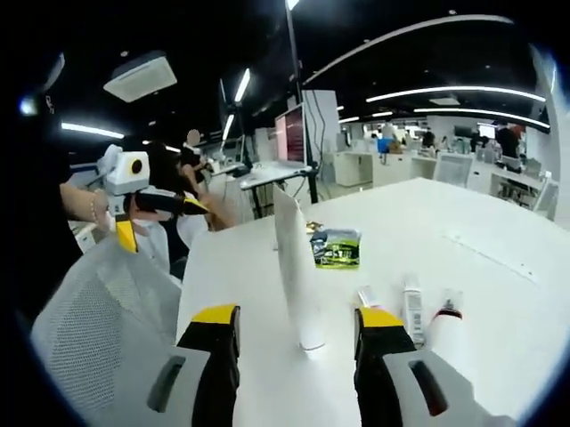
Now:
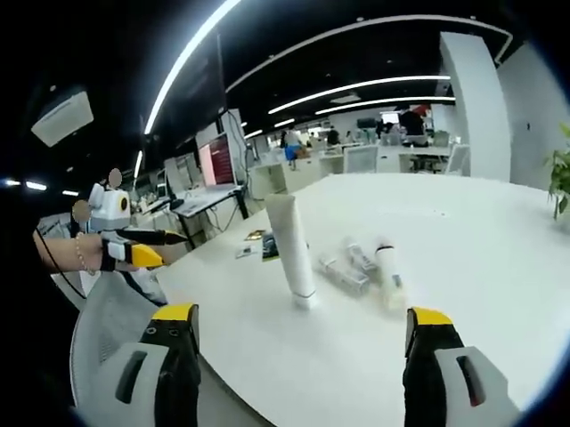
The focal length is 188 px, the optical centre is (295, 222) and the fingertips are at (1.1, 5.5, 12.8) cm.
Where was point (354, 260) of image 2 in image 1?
[403, 314]
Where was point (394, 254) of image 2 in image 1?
[458, 328]
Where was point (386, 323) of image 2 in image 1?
out of view
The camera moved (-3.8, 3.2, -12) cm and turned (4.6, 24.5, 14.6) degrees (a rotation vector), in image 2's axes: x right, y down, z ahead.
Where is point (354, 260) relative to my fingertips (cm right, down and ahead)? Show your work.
Match in image 1: (403, 314)
Lens distortion: too large to triangulate
Estimated depth ≈ 33.8 cm
Right of the camera ≈ 10.9 cm
Down from the camera ≈ 7.1 cm
Offset = (right, down, depth) − fingertips = (10.9, 7.1, 33.8) − (1.1, 5.5, 12.8) = (9.8, 1.6, 21.0) cm
Between the fingers? no
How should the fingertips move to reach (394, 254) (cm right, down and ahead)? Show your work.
Match in image 1: (458, 328)
Lens distortion: too large to triangulate
Estimated depth ≈ 29.6 cm
Right of the camera ≈ 17.3 cm
Down from the camera ≈ 5.7 cm
Offset = (right, down, depth) − fingertips = (17.3, 5.7, 29.6) − (1.1, 5.5, 12.8) = (16.2, 0.2, 16.8) cm
Between the fingers? no
